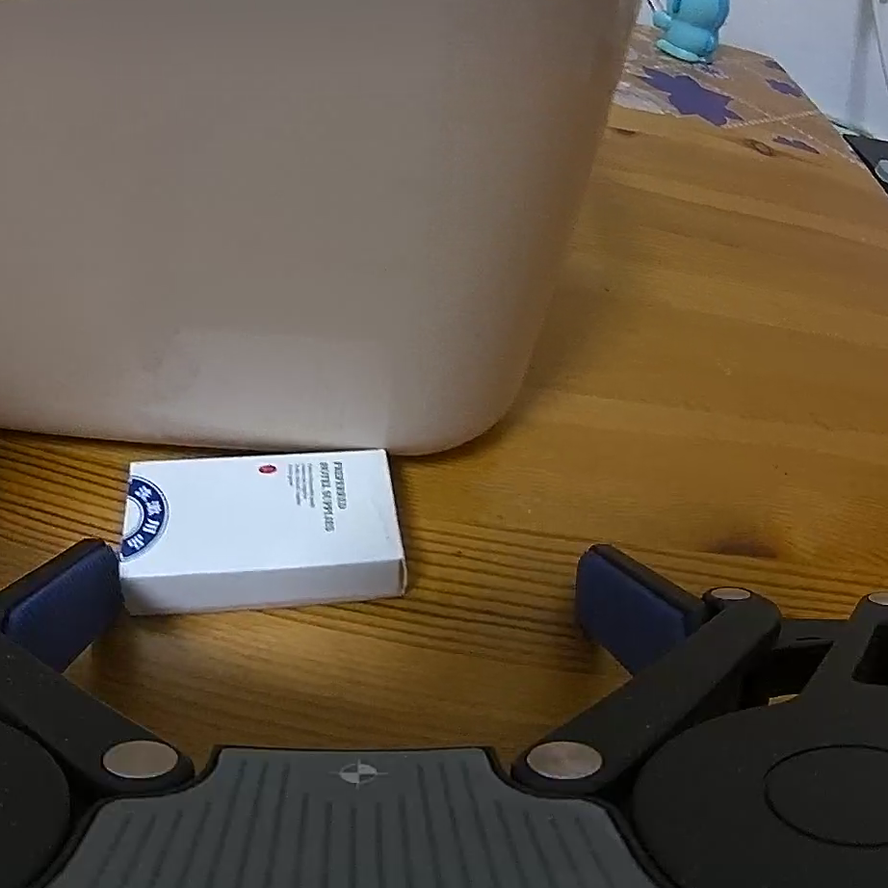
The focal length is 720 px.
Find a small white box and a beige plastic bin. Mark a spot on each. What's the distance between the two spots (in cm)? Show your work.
Small white box: pixel (224, 532), depth ≈ 14.3 cm
Beige plastic bin: pixel (235, 158), depth ≈ 10.5 cm
Offset in the image plane ≈ 6.6 cm
Depth offset = 14.3 - 10.5 = 3.8 cm
Total distance = √(offset in the image plane² + depth offset²) = √(6.6² + 3.8²) = 7.6 cm
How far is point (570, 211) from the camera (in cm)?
12.7
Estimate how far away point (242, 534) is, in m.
0.143
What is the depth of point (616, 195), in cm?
27.8
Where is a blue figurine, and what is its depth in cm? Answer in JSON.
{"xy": [695, 10], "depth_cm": 39.8}
